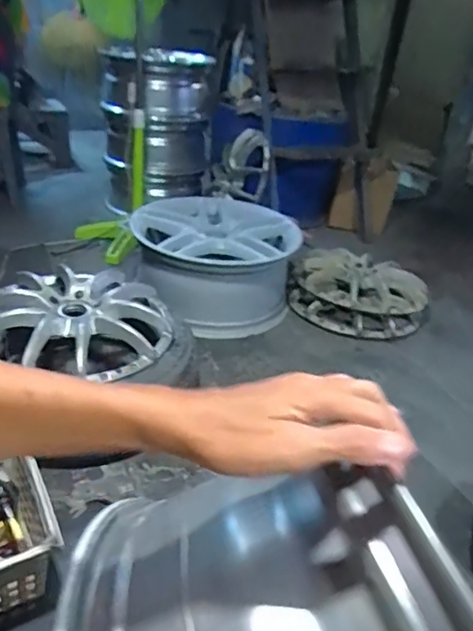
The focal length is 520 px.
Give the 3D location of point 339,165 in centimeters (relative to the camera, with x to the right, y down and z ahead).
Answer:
(43.3, -63.1, 222.3)

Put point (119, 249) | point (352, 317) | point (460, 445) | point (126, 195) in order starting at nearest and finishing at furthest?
point (460, 445) < point (352, 317) < point (119, 249) < point (126, 195)

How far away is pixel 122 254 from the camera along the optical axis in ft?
6.355

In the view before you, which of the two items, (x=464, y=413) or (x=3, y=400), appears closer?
(x=3, y=400)

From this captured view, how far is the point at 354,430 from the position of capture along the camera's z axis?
29.2 centimetres

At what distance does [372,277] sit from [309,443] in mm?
1485

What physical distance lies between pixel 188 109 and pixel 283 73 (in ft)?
1.397

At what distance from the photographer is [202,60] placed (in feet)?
7.014

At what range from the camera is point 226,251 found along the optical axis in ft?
5.142

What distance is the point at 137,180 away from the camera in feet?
7.073

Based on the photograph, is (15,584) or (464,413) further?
(464,413)

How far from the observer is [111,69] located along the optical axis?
2.275 meters

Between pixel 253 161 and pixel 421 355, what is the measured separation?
100.1 centimetres

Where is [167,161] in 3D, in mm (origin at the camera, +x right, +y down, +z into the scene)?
(-319, -706, 2393)

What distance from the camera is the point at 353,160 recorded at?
7.290 feet

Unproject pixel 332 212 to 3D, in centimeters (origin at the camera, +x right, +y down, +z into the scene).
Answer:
(42.5, -45.3, 232.9)

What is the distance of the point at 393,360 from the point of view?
1.525 metres

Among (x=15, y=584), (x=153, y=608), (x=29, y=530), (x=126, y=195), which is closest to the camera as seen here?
(x=153, y=608)

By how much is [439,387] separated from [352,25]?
5.359 feet

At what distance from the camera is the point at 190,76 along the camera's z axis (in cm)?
211.8

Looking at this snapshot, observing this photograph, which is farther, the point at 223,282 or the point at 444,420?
the point at 223,282

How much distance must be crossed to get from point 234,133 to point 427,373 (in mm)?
1263

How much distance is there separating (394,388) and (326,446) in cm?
120.7
